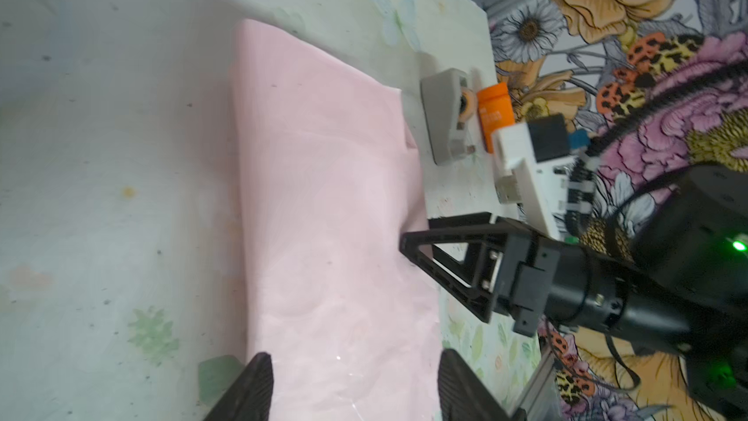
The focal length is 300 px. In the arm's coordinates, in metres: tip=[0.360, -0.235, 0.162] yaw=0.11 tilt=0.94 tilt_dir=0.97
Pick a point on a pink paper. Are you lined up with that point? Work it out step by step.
Pink paper: pixel (325, 220)
Spot straight below the gripper: (253, 332)
Gap right in the image ≈ 0.039 m
Gap up in the image ≈ 0.055 m
Image right, in the arm's axes = (cos(yaw), sin(yaw)) = (cos(0.11), sin(0.11)) = (0.994, 0.110)
Image up, in the arm's axes = (-sin(yaw), cos(yaw)) = (-0.110, 0.994)
Move = gap right * image right + gap up * image up = 0.039 * (0.994, 0.110) + 0.055 * (-0.110, 0.994) = (0.033, 0.059) m
Goal = tip + move = (0.360, -0.235) + (0.033, 0.059) = (0.393, -0.176) m
Length of the move = sqrt(0.033^2 + 0.059^2) = 0.068 m
Lined up (within 0.02 m)? 0.068 >= 0.02, so no
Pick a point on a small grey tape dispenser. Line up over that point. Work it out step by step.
Small grey tape dispenser: pixel (444, 114)
Spot straight below the gripper: (253, 332)
Gap right in the image ≈ 0.275 m
Gap up in the image ≈ 0.217 m
Image right, in the arm's axes = (cos(yaw), sin(yaw)) = (cos(0.11), sin(0.11)) = (0.994, 0.110)
Image up, in the arm's axes = (-sin(yaw), cos(yaw)) = (-0.110, 0.994)
Move = gap right * image right + gap up * image up = 0.275 * (0.994, 0.110) + 0.217 * (-0.110, 0.994) = (0.249, 0.246) m
Goal = tip + move = (0.360, -0.235) + (0.249, 0.246) = (0.609, 0.011) m
Length of the move = sqrt(0.249^2 + 0.246^2) = 0.350 m
Already lined up (within 0.02 m)? 0.350 >= 0.02, so no
